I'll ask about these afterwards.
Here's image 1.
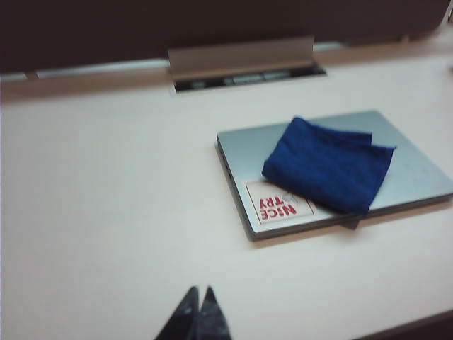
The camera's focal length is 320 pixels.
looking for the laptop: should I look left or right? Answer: Right.
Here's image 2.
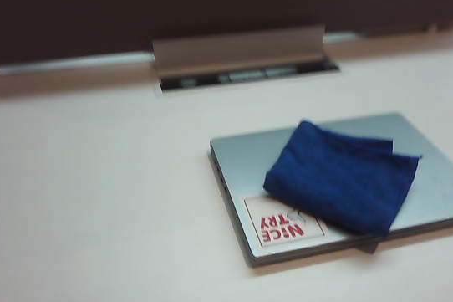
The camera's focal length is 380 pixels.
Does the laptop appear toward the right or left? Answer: Right.
